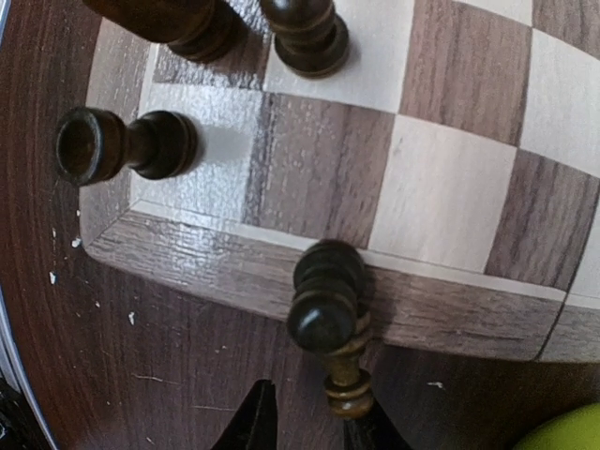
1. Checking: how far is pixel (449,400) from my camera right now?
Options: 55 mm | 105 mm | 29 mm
105 mm
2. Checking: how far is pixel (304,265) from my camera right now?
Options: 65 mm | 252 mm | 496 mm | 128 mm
65 mm
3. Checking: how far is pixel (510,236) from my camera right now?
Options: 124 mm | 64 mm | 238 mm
64 mm
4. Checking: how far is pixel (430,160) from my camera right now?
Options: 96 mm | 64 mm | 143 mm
64 mm
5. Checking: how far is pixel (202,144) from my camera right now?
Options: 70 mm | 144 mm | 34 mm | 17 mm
70 mm
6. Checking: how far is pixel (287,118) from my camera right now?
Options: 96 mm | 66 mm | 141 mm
66 mm
